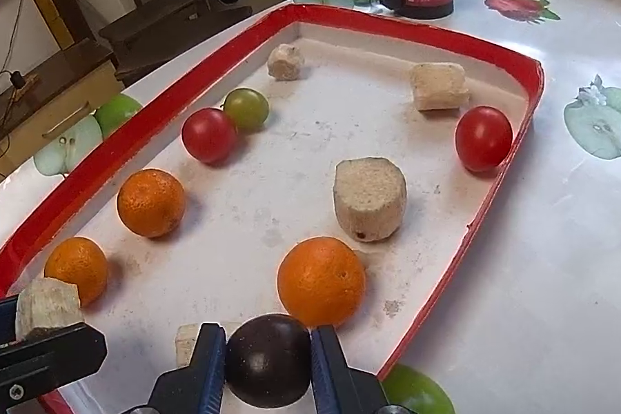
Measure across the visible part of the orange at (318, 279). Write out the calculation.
Physical span ~ 3.4 cm
Opposite edges: (286, 255), (357, 309)
Apparent span = sqrt((357 - 286)**2 + (309 - 255)**2) = 89 px
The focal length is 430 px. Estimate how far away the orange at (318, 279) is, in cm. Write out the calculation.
Distance from the camera = focal length * physical span / apparent span = 430 * 3.4 / 89 = 16.4 cm
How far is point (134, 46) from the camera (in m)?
1.209
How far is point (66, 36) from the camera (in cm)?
171.8
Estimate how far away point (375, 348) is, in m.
0.161
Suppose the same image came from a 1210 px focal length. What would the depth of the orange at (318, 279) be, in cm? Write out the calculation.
Distance from the camera = focal length * physical span / apparent span = 1210 * 3.4 / 89 = 46.2 cm
